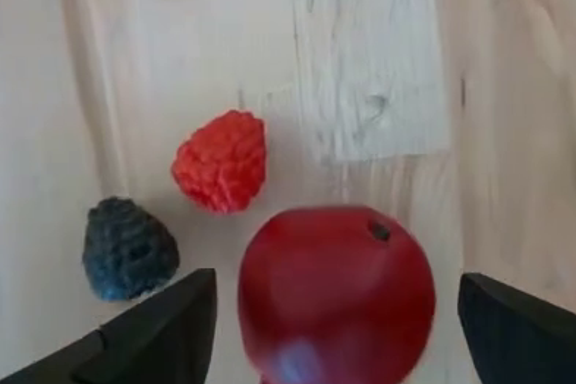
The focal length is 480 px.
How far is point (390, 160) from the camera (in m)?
0.135
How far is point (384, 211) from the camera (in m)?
0.136
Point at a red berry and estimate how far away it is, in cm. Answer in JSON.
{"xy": [220, 160], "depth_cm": 11.6}
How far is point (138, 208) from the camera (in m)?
0.124
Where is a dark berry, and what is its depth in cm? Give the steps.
Position in the image: (129, 246)
Opposite edges: (83, 261), (169, 232)
Apparent size = sqrt((169 - 83)**2 + (261 - 232)**2) = 91 px
Real size ~ 2.2 cm
Depth = focal length * real size / apparent size = 480 * 2.2 / 91 = 11.6 cm
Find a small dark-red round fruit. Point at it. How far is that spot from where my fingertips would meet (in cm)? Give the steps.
Where the fingertips would meet: at (341, 291), depth ~ 11.0 cm
Small dark-red round fruit: at (336, 304), depth ~ 9.5 cm
Forward = object depth - fingertip depth = 9.5 - 11.0 = -1.5 cm
Right of the fingertips ~ -0.2 cm
Down from the fingertips ~ 0.0 cm
Total distance = sqrt(forward**2 + right**2 + down**2) = sqrt((-1.5)**2 + (-0.2)**2 + 0.0**2) = 1.5 cm
